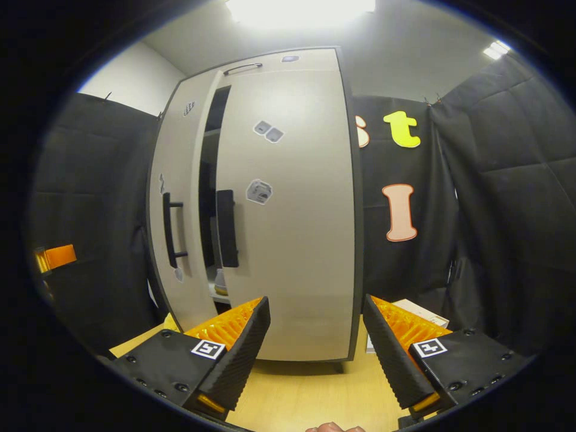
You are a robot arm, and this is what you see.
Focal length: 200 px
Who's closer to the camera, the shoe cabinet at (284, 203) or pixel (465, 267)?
shoe cabinet at (284, 203)
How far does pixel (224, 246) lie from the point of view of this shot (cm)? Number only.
30.4
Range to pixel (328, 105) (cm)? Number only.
29.1
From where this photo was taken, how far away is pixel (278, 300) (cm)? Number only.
30.8
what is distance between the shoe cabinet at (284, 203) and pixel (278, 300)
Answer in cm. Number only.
19.2
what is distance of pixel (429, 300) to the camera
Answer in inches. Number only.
27.8
